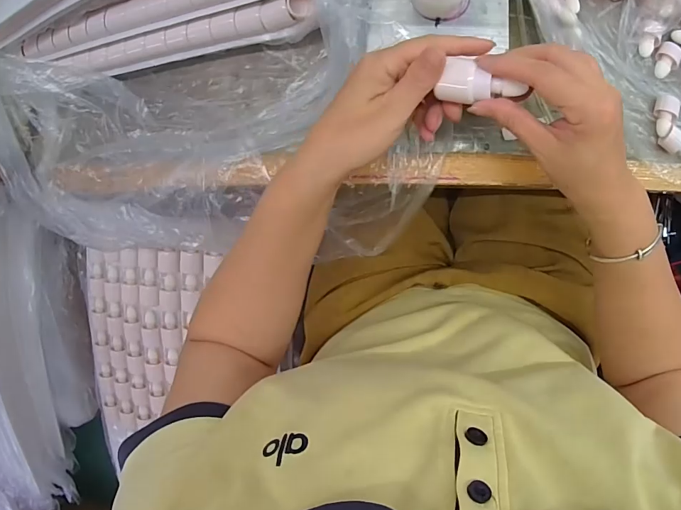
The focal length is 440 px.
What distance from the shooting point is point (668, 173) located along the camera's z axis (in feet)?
1.02

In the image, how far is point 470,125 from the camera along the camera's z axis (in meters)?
0.38

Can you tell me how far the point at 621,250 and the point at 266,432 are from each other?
25.9 centimetres

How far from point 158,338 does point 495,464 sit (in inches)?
19.68

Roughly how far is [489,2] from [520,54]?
127 millimetres

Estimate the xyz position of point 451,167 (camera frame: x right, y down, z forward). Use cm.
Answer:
(9.3, -7.5, 35.8)

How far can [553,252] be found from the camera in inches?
16.55

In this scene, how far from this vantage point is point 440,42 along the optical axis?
0.851 feet

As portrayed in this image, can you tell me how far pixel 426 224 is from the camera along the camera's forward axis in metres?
0.48

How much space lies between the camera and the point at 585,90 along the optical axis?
207 millimetres

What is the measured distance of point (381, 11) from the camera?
33.6cm

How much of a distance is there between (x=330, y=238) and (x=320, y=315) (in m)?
0.10

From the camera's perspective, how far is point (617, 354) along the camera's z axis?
0.30 m

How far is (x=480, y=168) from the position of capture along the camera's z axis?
0.35m

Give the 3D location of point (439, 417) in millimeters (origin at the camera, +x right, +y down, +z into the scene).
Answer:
(50, 90, 224)

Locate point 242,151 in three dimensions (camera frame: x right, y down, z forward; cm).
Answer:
(-9.4, -9.1, 38.8)
